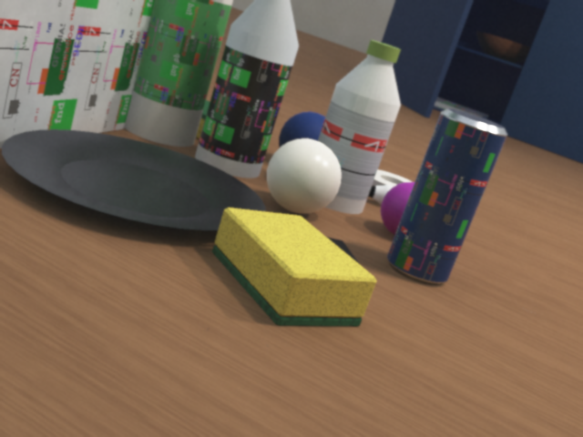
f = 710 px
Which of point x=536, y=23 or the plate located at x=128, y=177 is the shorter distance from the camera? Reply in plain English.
I'd say the plate located at x=128, y=177.
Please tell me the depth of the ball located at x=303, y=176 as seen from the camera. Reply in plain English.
Close to 59.9 cm.
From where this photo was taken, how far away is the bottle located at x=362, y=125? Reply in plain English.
66.0 cm or so.
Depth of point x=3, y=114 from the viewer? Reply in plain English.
54.2 cm from the camera.
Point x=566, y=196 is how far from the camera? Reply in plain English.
The depth is 122.3 cm.
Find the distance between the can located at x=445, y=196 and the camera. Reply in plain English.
Looks like 53.7 cm.
